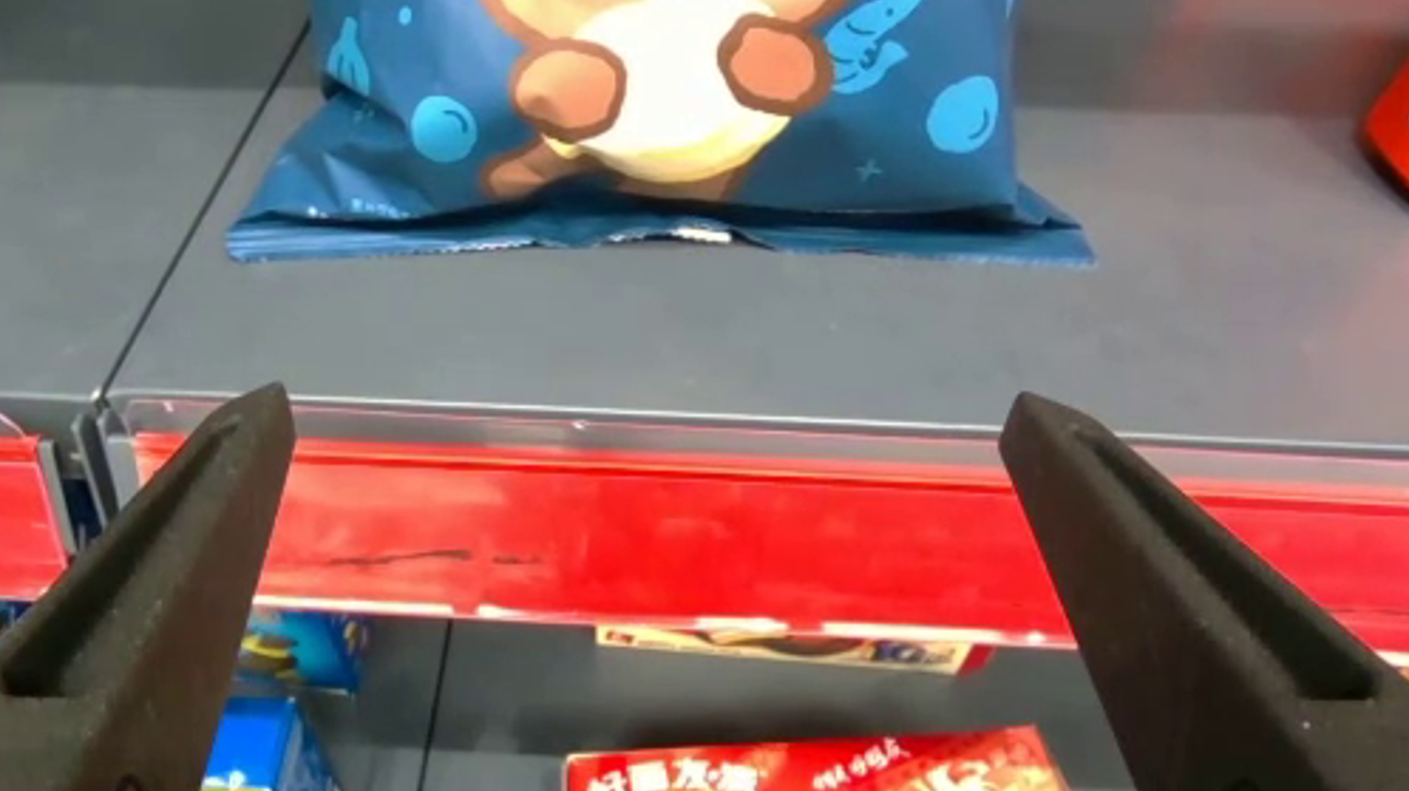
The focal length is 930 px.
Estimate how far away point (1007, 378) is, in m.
0.204
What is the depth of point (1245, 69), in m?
0.297
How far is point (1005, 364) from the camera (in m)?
0.206
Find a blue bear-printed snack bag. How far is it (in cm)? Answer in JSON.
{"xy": [596, 89], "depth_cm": 20.0}
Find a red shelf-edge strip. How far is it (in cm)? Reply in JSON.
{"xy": [520, 534], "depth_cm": 20.4}
